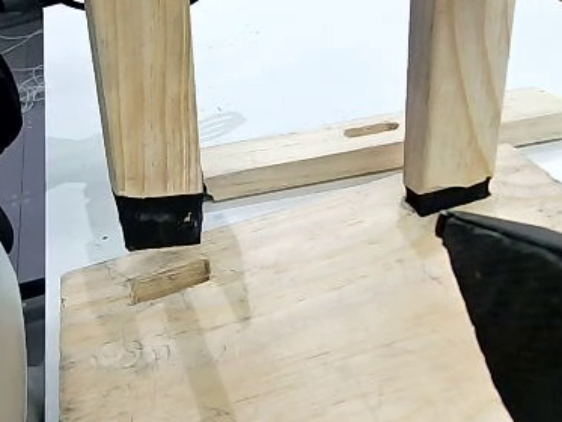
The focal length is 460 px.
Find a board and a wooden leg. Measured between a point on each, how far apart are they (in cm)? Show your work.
Board: pixel (323, 365), depth ~ 16.5 cm
Wooden leg: pixel (460, 29), depth ~ 17.6 cm
Difference across the image ~ 13.6 cm
Depth difference = 17.6 - 16.5 = 1.1 cm
Distance = sqrt(difference across the image**2 + depth difference**2) = sqrt(13.6**2 + 1.1**2) = 13.6 cm
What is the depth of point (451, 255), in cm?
9.2
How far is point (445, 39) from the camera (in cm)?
17.7
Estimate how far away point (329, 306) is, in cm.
18.1
